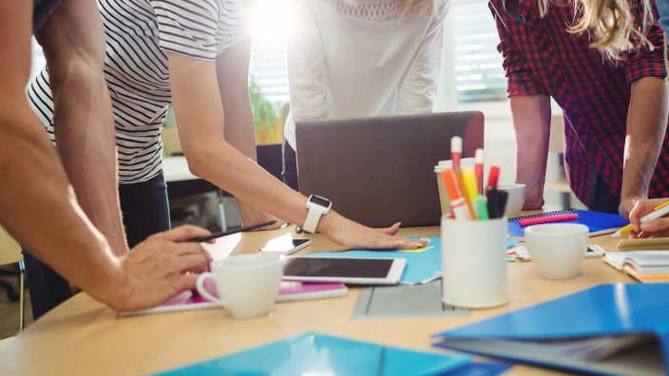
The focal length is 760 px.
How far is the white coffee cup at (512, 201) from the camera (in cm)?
148.5
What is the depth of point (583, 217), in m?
1.48
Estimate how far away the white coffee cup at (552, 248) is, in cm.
104.6
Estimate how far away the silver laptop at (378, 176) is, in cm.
149.0
